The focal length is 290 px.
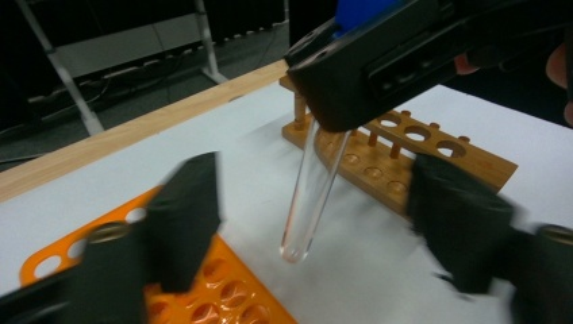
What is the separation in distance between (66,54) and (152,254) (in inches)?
68.15

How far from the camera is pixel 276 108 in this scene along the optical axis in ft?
1.480

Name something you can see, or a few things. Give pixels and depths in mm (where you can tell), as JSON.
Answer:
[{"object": "clear tube", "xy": [314, 188]}, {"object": "wooden tube rack", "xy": [433, 145], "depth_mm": 243}]

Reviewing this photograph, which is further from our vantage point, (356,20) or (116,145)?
(116,145)

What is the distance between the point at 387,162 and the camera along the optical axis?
0.333m

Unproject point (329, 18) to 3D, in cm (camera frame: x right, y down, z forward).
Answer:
(19.4, -65.8, 133.0)

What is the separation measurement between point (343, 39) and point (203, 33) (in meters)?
1.834

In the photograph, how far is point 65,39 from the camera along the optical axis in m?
1.553

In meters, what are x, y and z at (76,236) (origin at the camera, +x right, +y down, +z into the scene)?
(-0.168, 0.059, 0.233)

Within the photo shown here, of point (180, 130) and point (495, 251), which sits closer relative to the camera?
point (495, 251)

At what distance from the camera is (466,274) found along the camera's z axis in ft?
0.230

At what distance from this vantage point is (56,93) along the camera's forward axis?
1.785 meters

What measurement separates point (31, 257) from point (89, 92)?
6.253 ft

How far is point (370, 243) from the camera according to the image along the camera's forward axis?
0.274 meters

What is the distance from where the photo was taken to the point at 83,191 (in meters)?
0.337

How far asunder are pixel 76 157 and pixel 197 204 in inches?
17.26

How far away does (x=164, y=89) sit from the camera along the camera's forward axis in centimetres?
182.1

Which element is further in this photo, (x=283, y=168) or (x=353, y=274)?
(x=283, y=168)
